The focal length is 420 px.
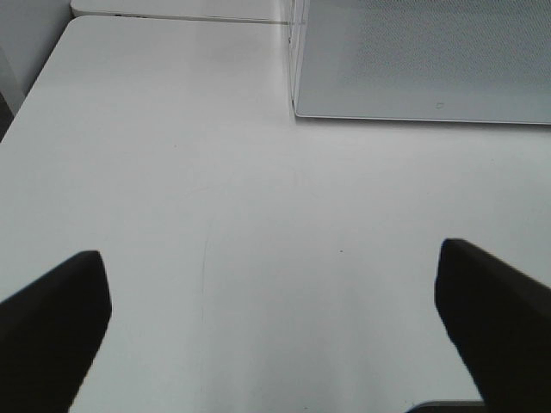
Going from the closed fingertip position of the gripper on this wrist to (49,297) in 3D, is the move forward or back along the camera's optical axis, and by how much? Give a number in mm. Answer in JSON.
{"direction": "back", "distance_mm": 29}

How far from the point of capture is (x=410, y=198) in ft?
1.542

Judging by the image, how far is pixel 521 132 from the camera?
550mm

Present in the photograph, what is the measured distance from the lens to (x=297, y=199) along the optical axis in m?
0.462

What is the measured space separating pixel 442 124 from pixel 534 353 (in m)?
0.512

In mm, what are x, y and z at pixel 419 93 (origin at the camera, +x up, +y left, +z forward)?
(112, -174, 509)

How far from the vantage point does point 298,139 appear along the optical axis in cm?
52.4

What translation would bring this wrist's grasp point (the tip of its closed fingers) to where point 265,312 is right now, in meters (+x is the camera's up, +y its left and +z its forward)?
(-0.079, 0.007, 0.255)

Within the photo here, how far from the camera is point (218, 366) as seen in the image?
13.55 inches

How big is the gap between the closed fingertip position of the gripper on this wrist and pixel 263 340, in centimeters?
25.8

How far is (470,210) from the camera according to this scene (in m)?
0.462

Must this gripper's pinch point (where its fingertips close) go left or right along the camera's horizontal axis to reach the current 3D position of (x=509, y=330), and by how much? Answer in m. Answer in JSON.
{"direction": "right", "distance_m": 0.050}

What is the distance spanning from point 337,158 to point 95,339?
41.7cm

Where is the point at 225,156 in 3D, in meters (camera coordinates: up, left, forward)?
(0.037, 0.056, 0.500)

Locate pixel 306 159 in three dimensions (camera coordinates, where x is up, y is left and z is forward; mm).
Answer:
(33, -38, 502)

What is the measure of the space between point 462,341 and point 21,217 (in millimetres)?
439

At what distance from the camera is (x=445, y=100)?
1.695ft

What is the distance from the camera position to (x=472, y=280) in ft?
0.341

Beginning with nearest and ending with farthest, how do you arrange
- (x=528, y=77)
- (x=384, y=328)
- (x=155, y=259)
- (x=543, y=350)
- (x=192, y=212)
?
(x=543, y=350) → (x=384, y=328) → (x=155, y=259) → (x=192, y=212) → (x=528, y=77)

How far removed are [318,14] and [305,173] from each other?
0.553 ft

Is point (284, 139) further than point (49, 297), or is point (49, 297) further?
point (284, 139)

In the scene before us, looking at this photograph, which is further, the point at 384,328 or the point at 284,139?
the point at 284,139

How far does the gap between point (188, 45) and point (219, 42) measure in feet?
0.159

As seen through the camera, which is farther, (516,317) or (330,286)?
(330,286)

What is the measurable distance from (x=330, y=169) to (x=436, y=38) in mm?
178

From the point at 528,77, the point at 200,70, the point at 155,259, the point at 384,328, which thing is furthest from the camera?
the point at 200,70

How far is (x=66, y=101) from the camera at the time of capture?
54.8cm
